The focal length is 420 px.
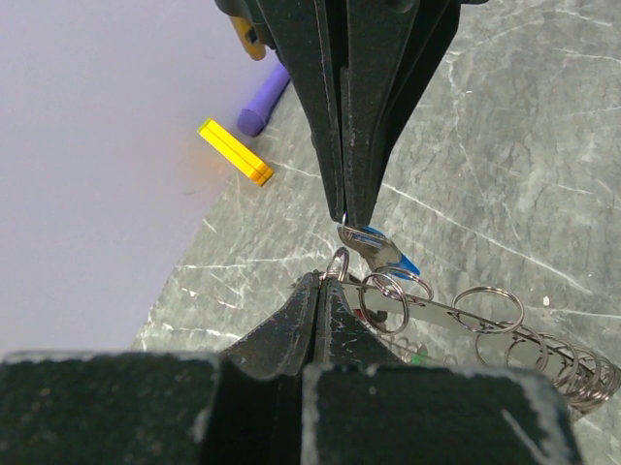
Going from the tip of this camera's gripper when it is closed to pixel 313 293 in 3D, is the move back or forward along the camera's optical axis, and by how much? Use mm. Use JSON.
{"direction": "back", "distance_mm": 25}

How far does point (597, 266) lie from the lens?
0.31m

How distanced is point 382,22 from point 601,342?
300mm

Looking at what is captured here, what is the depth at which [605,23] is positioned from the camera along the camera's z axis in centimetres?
42.8

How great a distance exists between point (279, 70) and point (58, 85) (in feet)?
1.26

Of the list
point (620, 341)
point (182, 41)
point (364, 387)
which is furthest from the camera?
point (182, 41)

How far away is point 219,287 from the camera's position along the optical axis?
2.001ft

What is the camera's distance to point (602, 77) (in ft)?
1.30

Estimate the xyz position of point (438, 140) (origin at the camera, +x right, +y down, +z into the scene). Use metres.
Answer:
(0.154, -0.110, 0.494)

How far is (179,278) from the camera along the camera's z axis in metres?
0.69

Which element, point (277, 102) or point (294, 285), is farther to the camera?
point (277, 102)

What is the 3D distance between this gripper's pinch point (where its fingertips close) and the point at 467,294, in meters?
0.26

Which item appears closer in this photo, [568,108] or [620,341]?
[620,341]

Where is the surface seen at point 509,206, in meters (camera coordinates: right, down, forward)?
(0.191, -0.025, 0.387)

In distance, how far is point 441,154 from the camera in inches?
18.80

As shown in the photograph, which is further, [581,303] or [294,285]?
[294,285]

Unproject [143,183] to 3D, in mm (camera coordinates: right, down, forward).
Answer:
(-262, -77, 677)

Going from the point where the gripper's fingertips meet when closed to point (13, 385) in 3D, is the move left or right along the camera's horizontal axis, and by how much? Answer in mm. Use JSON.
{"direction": "left", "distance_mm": 28}

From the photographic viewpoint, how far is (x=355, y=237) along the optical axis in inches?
5.93

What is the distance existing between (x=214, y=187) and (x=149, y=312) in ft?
0.78

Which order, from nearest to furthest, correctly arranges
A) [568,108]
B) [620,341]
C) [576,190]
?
[620,341], [576,190], [568,108]

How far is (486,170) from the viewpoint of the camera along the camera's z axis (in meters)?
0.43

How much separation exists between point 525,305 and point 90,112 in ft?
2.01

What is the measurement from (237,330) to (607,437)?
0.40m

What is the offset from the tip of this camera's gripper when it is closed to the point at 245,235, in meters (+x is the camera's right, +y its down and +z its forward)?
(-0.100, -0.013, 0.489)

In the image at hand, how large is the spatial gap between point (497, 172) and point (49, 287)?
1.962 ft

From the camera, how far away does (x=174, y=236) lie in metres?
0.72
